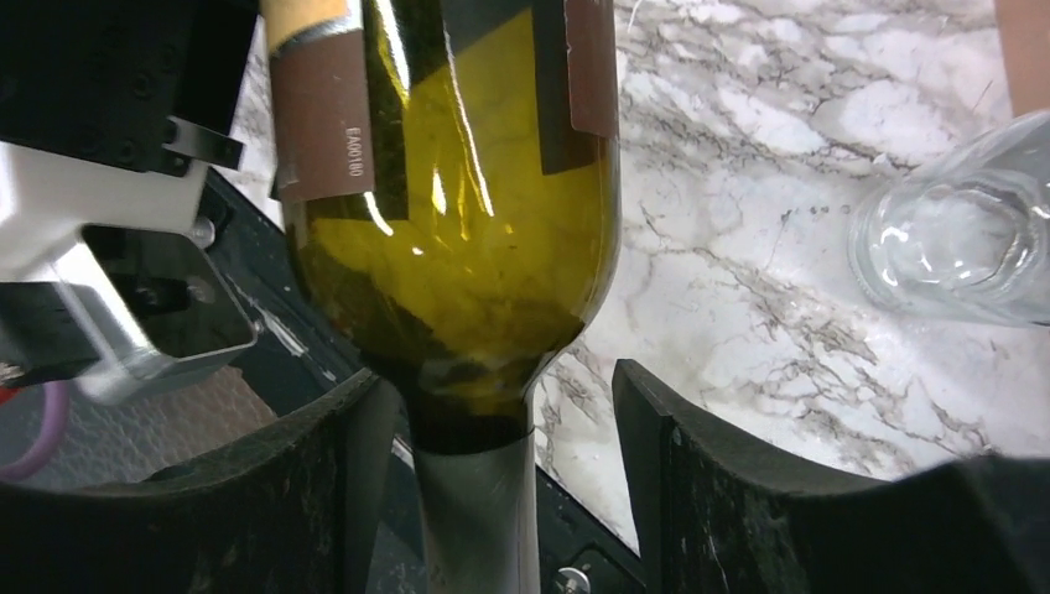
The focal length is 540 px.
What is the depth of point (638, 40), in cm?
38.1
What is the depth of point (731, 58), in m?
0.365
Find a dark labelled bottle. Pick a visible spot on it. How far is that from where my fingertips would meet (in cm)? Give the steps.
Where the fingertips would meet: pixel (508, 369), depth: about 14.9 cm
Dark labelled bottle: pixel (446, 110), depth: about 8.9 cm
Ahead = object depth - fingertip depth = 8.9 - 14.9 = -6.0 cm
Right of the fingertips: about -0.8 cm
Down from the fingertips: about -5.0 cm
Total distance = sqrt(ahead^2 + right^2 + down^2) = sqrt((-6.0)^2 + (-0.8)^2 + (-5.0)^2) = 7.9 cm
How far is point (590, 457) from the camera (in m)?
0.395
